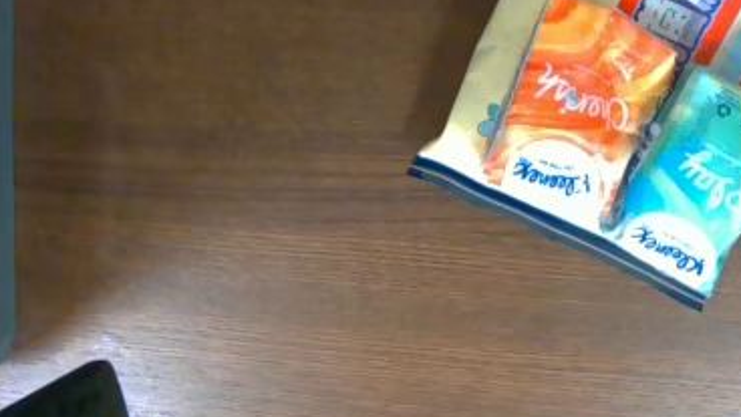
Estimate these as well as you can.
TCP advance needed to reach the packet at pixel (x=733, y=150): 5in.
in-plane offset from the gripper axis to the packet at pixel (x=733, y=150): Right: 4in / down: 1in.
